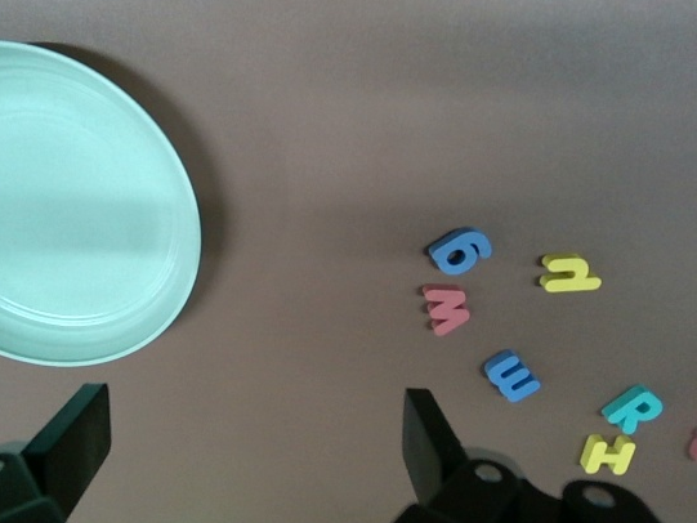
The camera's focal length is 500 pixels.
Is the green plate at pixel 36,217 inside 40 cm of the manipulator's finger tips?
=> Yes
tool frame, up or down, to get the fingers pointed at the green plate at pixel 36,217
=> Up
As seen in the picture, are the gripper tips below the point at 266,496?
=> No
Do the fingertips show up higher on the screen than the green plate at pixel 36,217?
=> No
